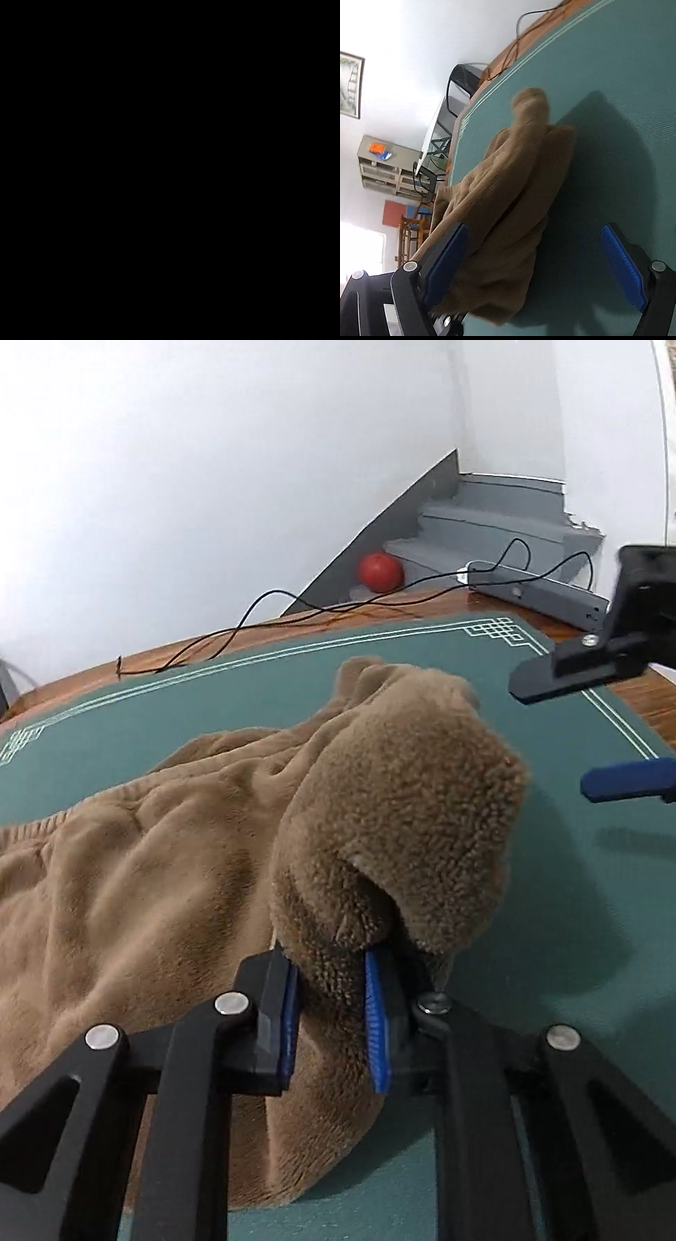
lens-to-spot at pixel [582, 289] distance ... 15 cm
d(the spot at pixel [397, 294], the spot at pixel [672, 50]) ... 26 cm
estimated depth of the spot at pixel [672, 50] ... 12 cm
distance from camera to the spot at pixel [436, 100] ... 221 cm
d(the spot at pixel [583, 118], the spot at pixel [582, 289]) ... 18 cm
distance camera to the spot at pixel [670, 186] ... 11 cm
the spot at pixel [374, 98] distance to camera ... 207 cm
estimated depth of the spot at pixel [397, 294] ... 5 cm
